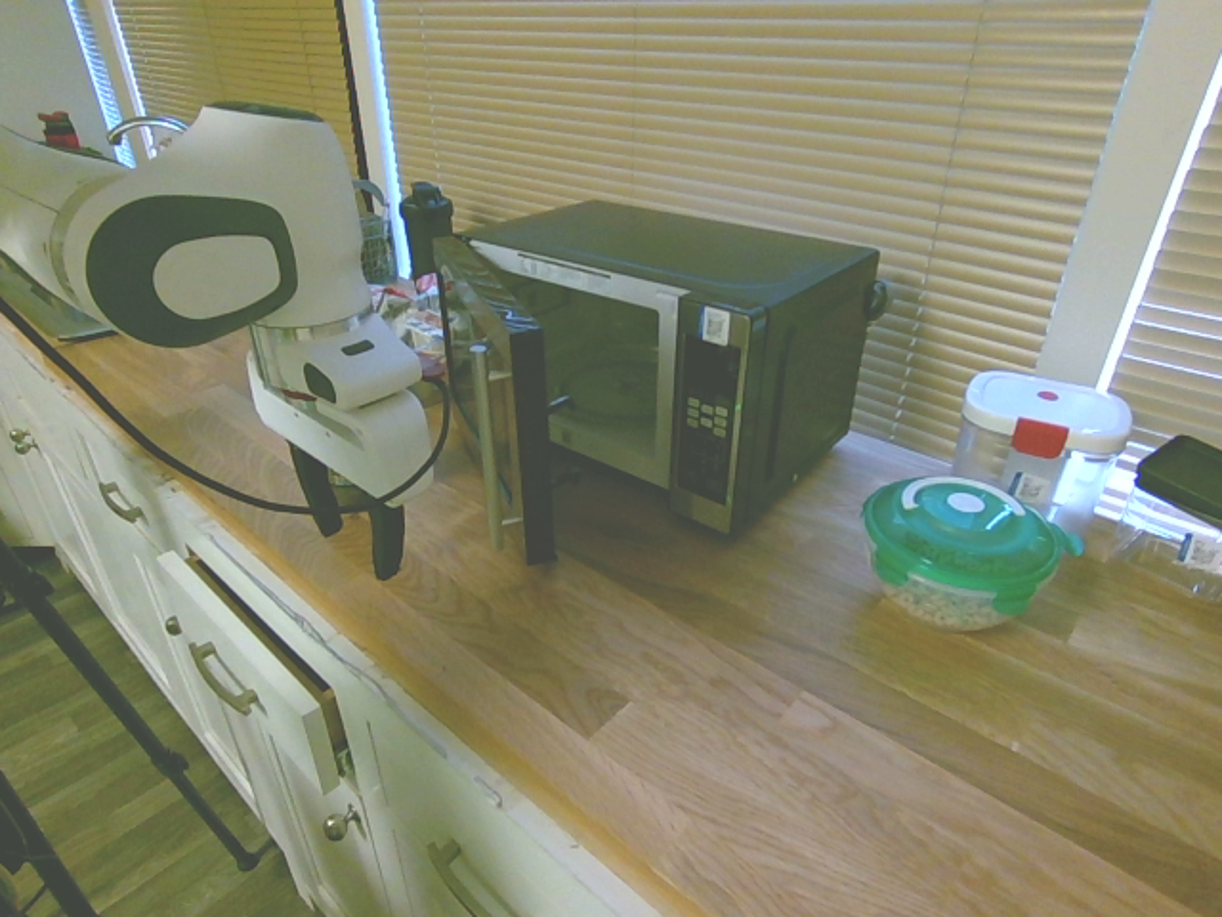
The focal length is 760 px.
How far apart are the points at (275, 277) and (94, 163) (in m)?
0.132
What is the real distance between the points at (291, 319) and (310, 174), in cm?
9.2
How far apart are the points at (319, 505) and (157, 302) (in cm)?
26.7
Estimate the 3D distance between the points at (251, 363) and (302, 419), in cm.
7.3
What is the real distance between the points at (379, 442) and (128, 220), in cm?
18.4
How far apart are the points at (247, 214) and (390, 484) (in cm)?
18.6
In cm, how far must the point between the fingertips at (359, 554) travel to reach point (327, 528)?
4.2
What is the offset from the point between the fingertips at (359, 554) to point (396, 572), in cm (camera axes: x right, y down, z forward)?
3.8, 1.0, -2.7
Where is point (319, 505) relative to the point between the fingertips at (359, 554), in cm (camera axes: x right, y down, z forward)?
-3.4, -4.2, 0.0
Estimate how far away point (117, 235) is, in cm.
39.6
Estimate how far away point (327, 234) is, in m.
0.483
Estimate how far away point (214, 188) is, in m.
0.429
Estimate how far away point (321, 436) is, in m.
0.565
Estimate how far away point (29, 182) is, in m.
0.449
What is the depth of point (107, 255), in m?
0.397
